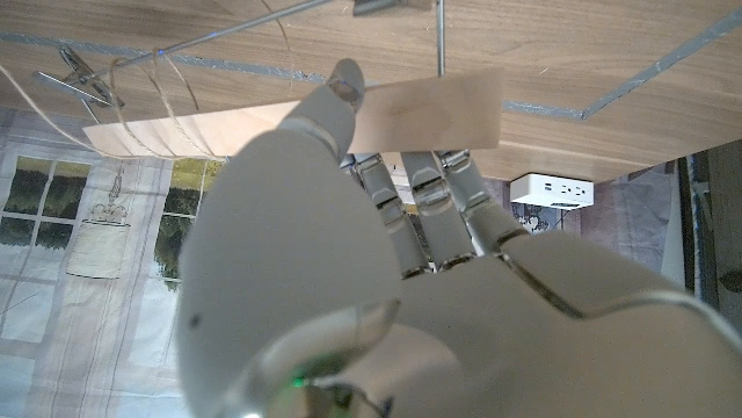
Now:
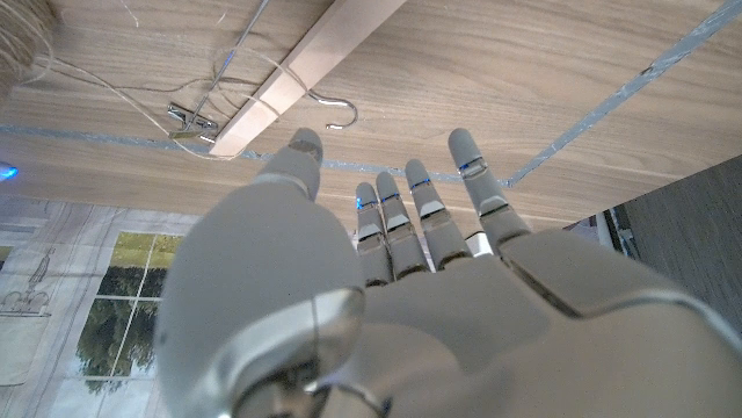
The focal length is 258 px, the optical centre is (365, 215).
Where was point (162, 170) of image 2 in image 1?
[210, 92]
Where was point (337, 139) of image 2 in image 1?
[390, 56]
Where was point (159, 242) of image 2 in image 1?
[210, 167]
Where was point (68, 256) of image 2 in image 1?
[136, 175]
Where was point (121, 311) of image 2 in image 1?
[184, 227]
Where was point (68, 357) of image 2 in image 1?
[149, 260]
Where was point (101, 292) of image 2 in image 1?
[166, 209]
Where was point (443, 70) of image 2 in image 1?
out of view
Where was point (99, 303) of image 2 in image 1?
[166, 219]
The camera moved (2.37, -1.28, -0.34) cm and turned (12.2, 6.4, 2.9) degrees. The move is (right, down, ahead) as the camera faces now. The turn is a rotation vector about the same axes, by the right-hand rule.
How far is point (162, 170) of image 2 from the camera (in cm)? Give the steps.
Same point in image 1: (210, 92)
Lens distortion: small, but non-square pixels can throw off triangulation
Depth by eye ~ 41.9 cm
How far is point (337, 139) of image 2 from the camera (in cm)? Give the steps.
Same point in image 1: (390, 56)
Lens distortion: small, but non-square pixels can throw off triangulation
Depth by eye ~ 33.1 cm
